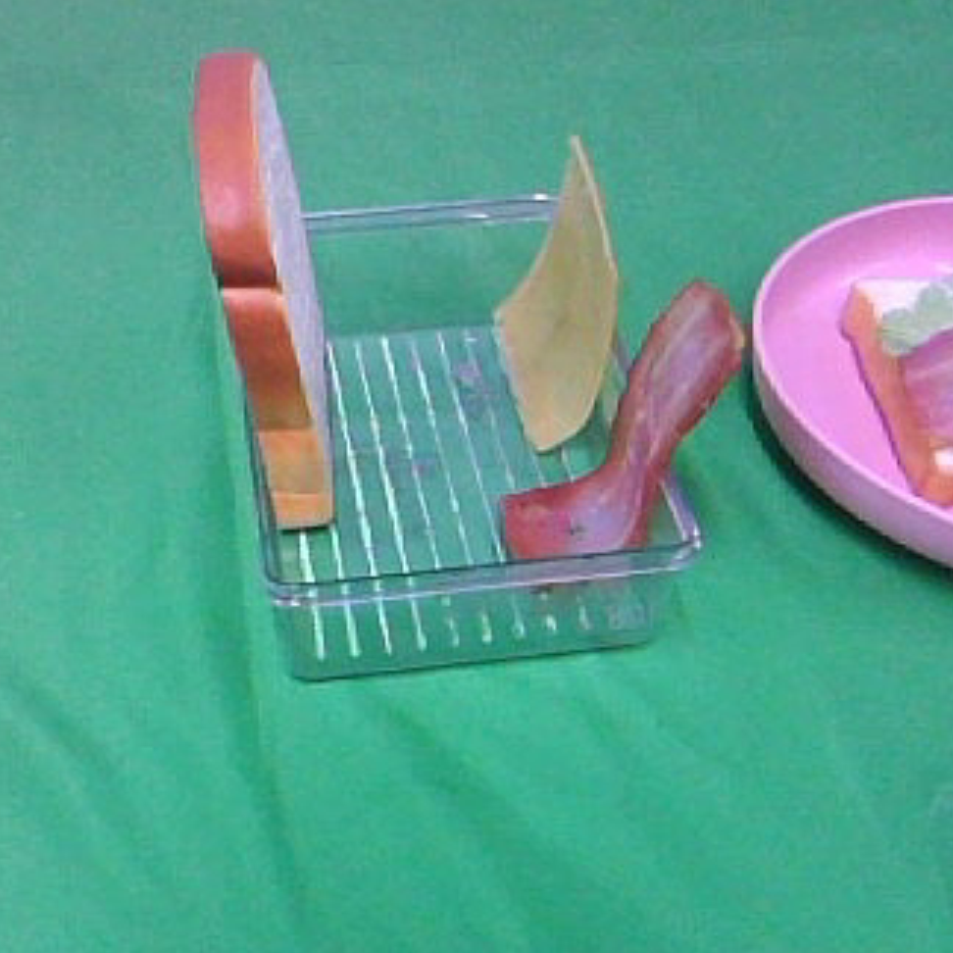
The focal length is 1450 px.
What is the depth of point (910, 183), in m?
0.65
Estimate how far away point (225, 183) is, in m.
0.41
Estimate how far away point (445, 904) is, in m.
0.41
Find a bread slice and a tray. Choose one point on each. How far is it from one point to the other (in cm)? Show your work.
Bread slice: pixel (248, 177), depth ≈ 40.9 cm
Tray: pixel (410, 583), depth ≈ 43.8 cm
Gap across the image ≈ 12.2 cm
Depth gap = 43.8 - 40.9 = 2.9 cm
Straight-line distance = √(gap across the image² + depth gap²) = √(12.2² + 2.9²) = 12.5 cm
